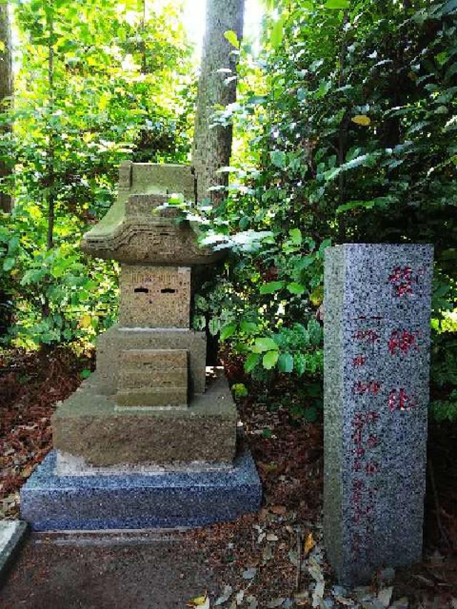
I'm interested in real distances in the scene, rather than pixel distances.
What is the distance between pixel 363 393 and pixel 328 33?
7.35 ft

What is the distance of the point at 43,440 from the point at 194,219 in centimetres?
263

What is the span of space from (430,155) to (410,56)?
0.68m

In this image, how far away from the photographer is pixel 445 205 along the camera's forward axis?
8.61 feet

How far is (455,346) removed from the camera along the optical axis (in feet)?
8.74

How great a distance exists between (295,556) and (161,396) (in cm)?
141

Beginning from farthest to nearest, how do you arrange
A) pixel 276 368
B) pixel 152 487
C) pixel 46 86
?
pixel 46 86 → pixel 276 368 → pixel 152 487

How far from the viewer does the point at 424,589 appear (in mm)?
2193

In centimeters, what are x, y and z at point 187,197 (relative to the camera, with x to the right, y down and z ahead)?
(-35, -90, 360)

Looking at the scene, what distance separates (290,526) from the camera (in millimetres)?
2852

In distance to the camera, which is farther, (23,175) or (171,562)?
(23,175)

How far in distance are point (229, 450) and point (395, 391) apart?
144 cm

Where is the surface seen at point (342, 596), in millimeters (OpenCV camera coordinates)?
(608, 1560, 2273)

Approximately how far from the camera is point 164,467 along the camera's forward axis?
10.3ft

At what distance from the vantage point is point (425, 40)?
2.70 meters

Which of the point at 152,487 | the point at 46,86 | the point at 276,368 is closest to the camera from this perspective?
the point at 152,487

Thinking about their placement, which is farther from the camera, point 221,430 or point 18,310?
point 18,310

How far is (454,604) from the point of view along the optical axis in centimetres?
208

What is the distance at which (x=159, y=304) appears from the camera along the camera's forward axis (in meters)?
3.53

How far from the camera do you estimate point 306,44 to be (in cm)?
280

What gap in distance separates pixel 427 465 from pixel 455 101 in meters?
2.34

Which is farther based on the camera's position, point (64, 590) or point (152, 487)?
point (152, 487)

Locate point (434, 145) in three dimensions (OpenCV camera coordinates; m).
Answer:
(1.17, -0.90, 2.41)
